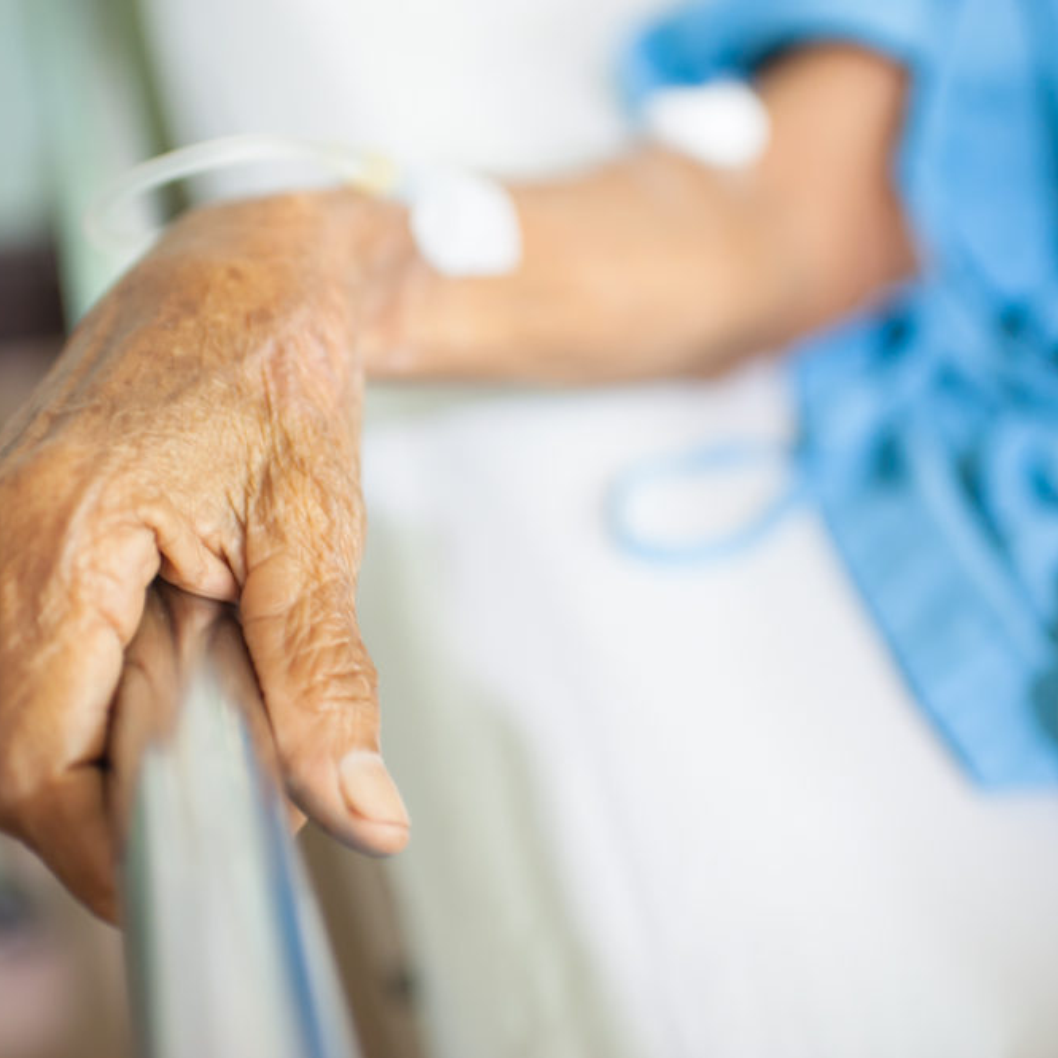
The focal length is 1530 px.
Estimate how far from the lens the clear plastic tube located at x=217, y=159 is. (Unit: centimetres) about 37.4 centimetres
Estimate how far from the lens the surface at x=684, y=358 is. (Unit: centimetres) about 52.9 centimetres
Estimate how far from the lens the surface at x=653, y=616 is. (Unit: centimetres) about 45.5 centimetres
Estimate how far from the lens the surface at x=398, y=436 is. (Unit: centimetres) about 48.6 centimetres
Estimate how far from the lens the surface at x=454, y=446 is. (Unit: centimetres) about 48.8 centimetres
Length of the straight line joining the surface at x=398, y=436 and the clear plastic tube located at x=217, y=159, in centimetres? about 13.4 centimetres
